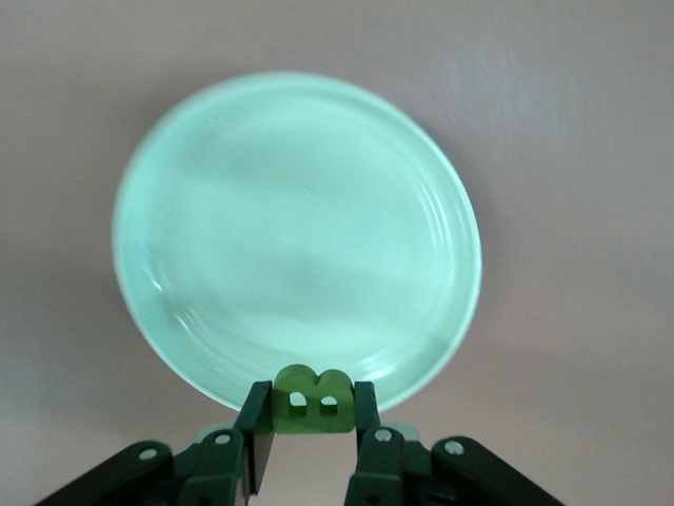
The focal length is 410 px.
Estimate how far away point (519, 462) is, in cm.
27.4
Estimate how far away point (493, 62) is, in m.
0.20
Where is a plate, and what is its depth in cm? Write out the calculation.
Location: (296, 227)
Edge pixels: (113, 239), (478, 242)
Span in the image = sqrt((478 - 113)**2 + (242 - 239)**2) = 365 px
True span ~ 19.7 cm
Distance = focal length * true span / span in the image = 410 * 19.7 / 365 = 22.1 cm
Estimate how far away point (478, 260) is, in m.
0.21
